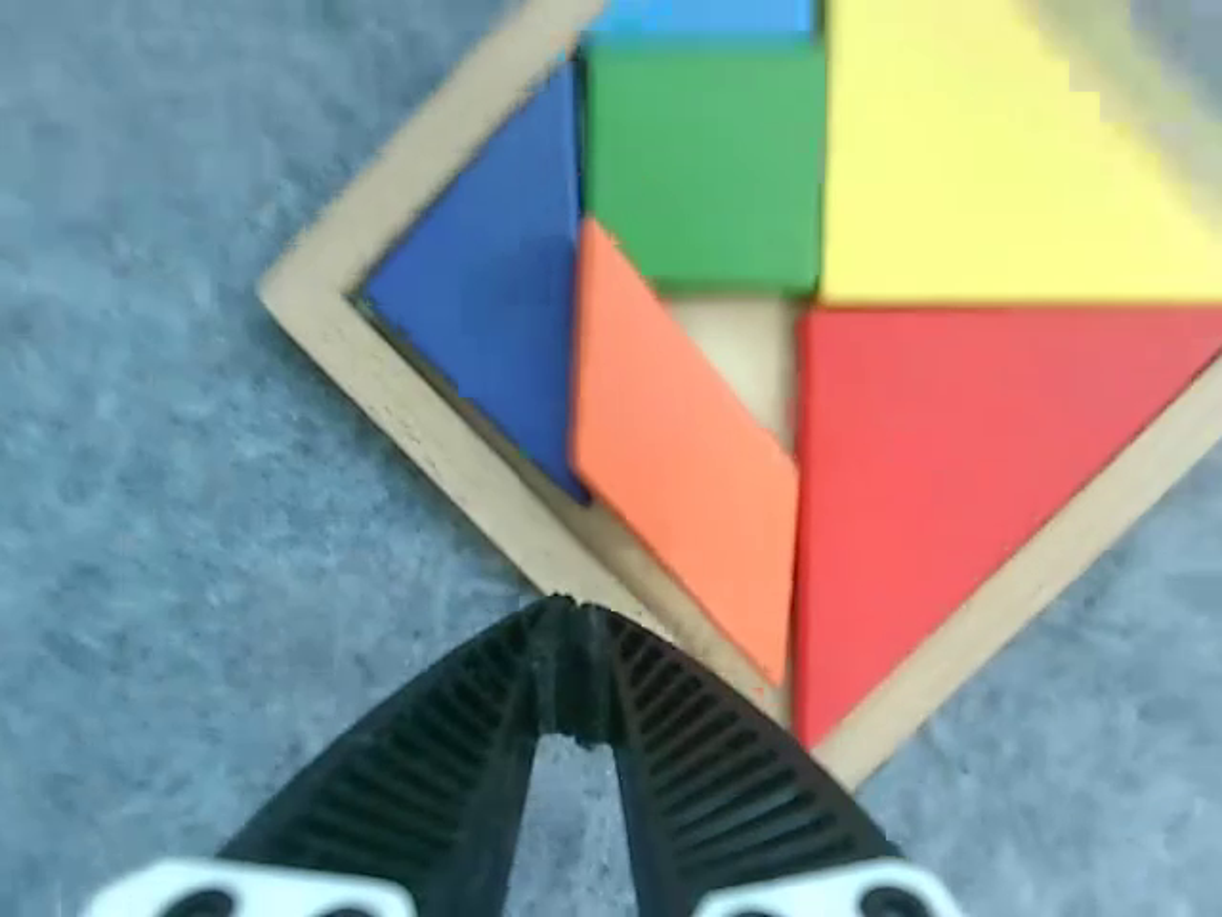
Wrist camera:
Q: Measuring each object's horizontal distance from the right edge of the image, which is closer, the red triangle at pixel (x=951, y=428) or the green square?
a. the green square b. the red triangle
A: b
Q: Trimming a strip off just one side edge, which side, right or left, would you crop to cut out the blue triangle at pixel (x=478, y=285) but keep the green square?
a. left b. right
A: a
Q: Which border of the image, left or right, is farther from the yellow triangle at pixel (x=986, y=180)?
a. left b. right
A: a
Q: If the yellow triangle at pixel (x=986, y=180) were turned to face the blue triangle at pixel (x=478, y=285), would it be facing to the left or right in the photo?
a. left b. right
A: a
